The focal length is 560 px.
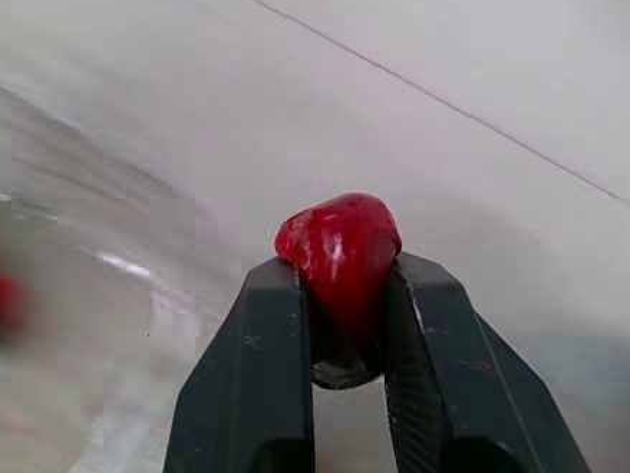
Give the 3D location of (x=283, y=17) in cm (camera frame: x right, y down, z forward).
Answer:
(-1.9, -12.6, 32.3)

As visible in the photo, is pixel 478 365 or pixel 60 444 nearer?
pixel 478 365

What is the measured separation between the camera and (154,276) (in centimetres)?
24.5

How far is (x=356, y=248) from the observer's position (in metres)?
0.08

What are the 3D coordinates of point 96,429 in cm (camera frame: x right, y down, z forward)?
(-8.7, 7.7, 22.2)

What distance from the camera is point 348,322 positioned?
84 millimetres

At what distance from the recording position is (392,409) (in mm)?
82

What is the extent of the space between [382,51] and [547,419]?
29.0 cm

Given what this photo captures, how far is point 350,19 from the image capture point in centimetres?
32.9

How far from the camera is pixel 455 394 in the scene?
62 millimetres

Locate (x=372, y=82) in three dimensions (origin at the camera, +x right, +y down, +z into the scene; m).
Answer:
(0.032, -0.085, 0.313)

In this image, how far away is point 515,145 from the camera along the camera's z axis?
30.9 centimetres

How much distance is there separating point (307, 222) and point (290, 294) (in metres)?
0.02

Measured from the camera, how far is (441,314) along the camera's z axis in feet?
0.24

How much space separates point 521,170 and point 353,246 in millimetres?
246

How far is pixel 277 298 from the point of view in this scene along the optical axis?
0.07 metres

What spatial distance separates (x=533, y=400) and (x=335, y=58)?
0.915 feet

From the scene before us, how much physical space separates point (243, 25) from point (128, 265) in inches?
6.18

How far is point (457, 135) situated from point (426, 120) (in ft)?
0.06

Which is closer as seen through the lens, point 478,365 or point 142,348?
point 478,365
